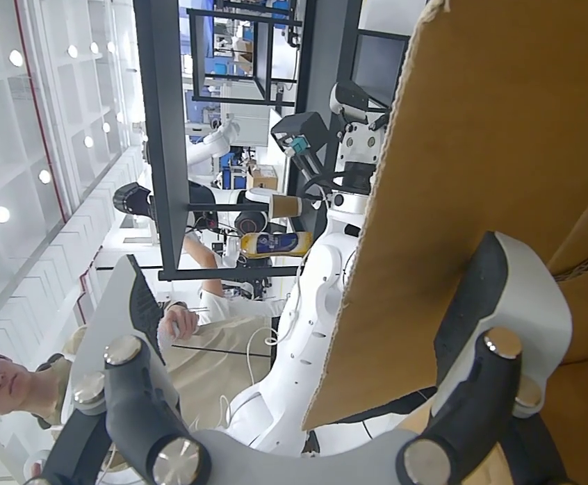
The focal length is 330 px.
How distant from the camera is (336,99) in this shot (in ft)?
1.385

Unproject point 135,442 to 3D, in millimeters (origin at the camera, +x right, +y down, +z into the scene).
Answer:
(-30, 38, 66)

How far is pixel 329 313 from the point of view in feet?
1.307

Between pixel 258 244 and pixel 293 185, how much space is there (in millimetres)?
293

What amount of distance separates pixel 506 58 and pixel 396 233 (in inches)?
2.11

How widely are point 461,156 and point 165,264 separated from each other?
0.758 metres

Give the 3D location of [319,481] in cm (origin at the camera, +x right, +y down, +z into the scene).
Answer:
(0.4, 4.1, 5.8)

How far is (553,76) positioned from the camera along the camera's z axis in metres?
0.079

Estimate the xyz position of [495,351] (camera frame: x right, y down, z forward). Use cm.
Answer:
(4.2, 2.4, 6.8)

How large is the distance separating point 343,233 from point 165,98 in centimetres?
46.6

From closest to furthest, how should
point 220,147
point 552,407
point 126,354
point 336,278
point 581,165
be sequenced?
point 126,354 → point 581,165 → point 552,407 → point 336,278 → point 220,147

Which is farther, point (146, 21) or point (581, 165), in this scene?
point (146, 21)

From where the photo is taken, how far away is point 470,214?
3.90 inches

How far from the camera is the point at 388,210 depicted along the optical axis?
0.304 feet

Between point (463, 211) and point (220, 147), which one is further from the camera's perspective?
point (220, 147)

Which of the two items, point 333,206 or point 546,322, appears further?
point 333,206

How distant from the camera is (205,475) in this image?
59 millimetres

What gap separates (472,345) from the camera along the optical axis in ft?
0.244

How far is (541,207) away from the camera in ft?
0.361

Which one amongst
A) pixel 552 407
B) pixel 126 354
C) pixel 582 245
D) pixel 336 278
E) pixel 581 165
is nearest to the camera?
pixel 126 354

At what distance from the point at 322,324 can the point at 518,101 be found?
0.347m

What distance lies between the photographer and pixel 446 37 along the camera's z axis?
71mm

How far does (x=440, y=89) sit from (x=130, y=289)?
10.1cm
